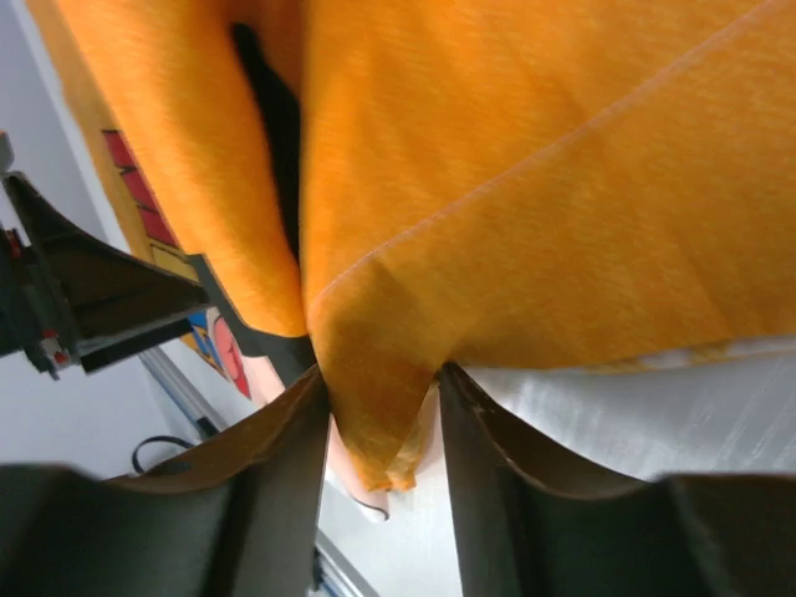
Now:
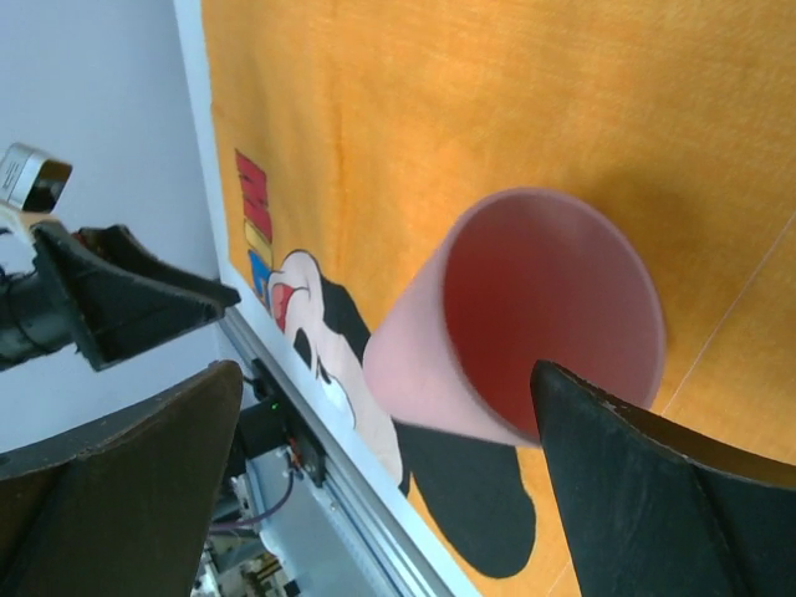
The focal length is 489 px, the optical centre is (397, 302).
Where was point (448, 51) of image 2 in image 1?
out of view
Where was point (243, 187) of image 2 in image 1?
[136, 190]
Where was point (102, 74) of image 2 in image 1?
out of view
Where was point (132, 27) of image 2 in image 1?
out of view
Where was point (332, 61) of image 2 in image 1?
out of view
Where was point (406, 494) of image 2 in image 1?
out of view
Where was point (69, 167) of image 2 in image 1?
out of view
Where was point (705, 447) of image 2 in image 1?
on the gripper
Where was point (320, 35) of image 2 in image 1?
out of view
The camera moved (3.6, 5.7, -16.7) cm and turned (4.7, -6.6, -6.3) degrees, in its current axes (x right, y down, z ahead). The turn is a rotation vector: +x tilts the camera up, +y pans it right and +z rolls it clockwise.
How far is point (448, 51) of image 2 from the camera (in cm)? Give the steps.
In image 1: out of view, so can't triangulate
Estimated depth ≈ 21.7 cm
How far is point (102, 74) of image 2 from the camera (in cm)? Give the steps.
In image 1: out of view, so can't triangulate
Estimated depth ≈ 59.2 cm
